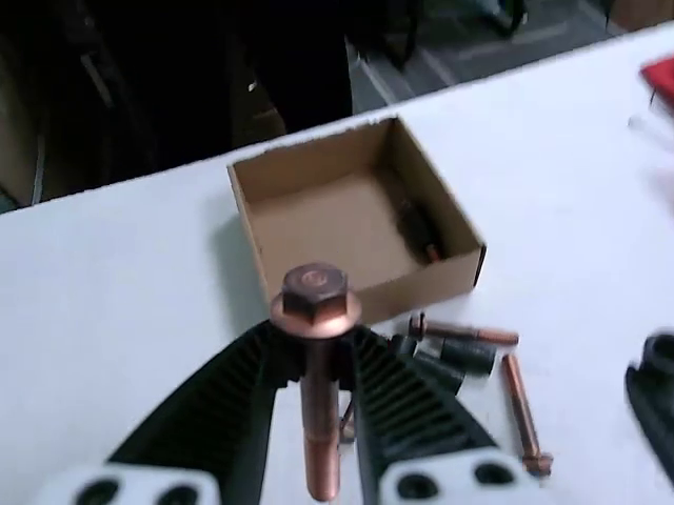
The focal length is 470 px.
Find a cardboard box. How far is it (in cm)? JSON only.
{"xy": [314, 202], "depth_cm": 44.6}
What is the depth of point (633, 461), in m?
0.289
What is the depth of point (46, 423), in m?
0.334
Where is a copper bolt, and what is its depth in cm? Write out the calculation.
Position in the image: (537, 462)
Endpoints: (502, 363), (543, 475)
Apparent size = sqrt((543 - 502)^2 + (475 - 363)^2) = 119 px
Real size ≈ 7.3 cm
Distance from the camera = focal length * real size / apparent size = 470 * 7.3 / 119 = 28.8 cm
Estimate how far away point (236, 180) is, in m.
0.417
